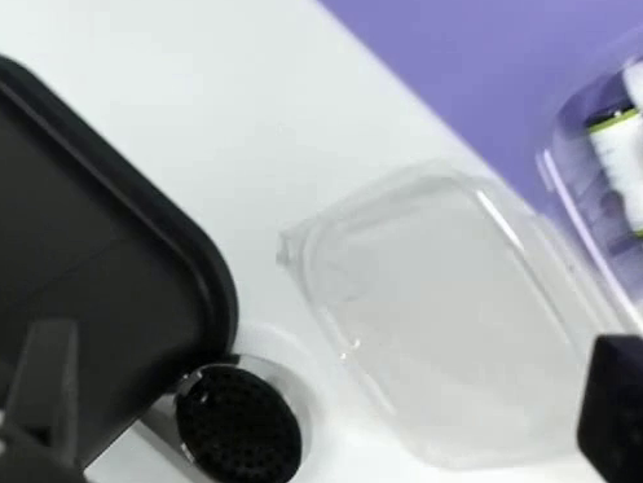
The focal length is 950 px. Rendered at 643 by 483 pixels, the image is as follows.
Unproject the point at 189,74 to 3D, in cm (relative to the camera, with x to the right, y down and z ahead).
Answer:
(-8.0, -10.1, 57.1)

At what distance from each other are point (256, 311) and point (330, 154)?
0.119 meters

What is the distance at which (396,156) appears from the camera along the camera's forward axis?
0.544m

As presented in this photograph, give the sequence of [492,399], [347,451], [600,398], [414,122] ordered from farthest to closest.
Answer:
1. [347,451]
2. [492,399]
3. [414,122]
4. [600,398]

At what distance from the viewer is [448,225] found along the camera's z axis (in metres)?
0.548

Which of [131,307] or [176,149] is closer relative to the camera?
[131,307]

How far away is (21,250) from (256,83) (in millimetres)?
168

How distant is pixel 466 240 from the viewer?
547mm

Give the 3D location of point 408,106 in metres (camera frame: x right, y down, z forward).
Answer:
(0.045, -0.073, 0.532)

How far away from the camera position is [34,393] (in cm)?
12.7

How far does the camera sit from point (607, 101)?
0.489 m

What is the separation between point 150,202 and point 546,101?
24.3 centimetres

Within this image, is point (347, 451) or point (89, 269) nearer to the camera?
point (89, 269)

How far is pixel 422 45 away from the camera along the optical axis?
518 mm

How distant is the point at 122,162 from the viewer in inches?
23.82

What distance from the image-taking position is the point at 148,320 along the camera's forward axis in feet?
1.818

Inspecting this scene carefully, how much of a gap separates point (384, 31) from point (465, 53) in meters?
0.043

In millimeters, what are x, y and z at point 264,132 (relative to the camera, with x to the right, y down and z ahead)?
(-35, -65, 567)

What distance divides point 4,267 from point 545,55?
30.1cm

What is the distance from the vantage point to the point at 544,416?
0.571 meters

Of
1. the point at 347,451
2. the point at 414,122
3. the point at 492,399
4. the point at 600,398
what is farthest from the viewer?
the point at 347,451

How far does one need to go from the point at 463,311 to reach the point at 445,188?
0.243ft

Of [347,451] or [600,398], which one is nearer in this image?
[600,398]
